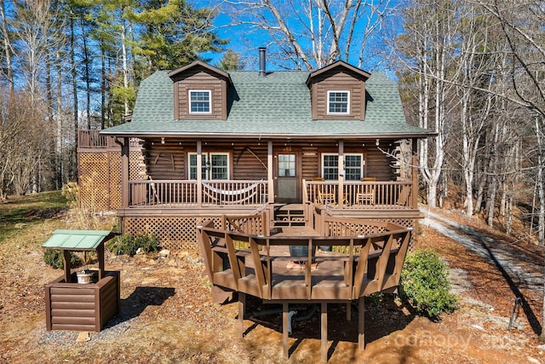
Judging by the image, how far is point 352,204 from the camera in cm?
1146

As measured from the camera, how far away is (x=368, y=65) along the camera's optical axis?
21.2 metres

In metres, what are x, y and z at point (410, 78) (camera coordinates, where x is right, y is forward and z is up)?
(9.27, 20.77, 6.94)

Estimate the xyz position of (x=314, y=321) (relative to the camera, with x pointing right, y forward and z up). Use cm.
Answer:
(78, 571, -259)

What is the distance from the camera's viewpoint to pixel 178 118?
12.0 metres

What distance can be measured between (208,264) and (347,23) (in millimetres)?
19895

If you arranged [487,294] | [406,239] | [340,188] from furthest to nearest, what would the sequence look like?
1. [340,188]
2. [487,294]
3. [406,239]

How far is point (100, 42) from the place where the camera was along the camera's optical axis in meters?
25.7

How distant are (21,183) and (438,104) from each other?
24.8m

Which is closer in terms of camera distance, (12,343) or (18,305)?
(12,343)

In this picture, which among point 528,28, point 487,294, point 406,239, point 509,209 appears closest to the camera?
point 406,239

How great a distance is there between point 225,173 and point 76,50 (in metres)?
23.8

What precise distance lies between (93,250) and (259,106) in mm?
8926

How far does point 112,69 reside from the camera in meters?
28.0

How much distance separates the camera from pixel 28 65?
22.8 meters

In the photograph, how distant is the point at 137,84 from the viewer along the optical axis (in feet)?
77.3

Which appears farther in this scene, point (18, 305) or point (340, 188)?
point (340, 188)

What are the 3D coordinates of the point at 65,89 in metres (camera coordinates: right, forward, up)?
(-17.73, 26.45, 7.97)

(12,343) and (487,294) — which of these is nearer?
(12,343)

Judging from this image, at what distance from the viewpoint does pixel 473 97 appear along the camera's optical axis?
1919cm

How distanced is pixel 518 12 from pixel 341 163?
5.98 m

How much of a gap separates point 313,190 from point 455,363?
7.40 meters

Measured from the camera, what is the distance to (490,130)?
2097 cm
